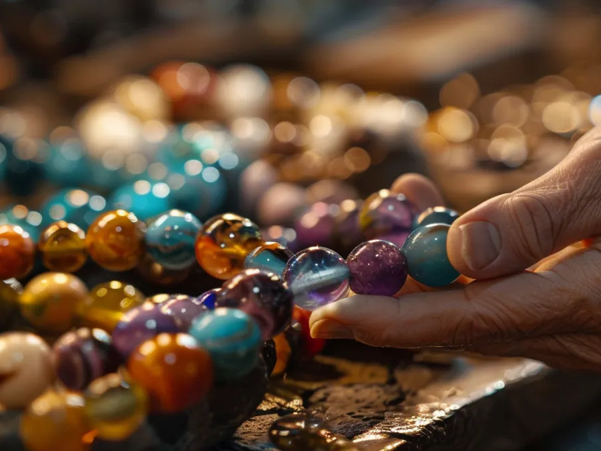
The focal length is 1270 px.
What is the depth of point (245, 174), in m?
0.559
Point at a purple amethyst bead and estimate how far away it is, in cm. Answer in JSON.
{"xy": [259, 300], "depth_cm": 34.6}
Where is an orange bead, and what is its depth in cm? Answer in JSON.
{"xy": [171, 370], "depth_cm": 31.4}
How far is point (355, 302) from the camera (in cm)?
37.8
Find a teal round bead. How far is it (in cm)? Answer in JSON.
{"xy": [229, 341], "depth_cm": 32.8}
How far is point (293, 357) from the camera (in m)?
0.420
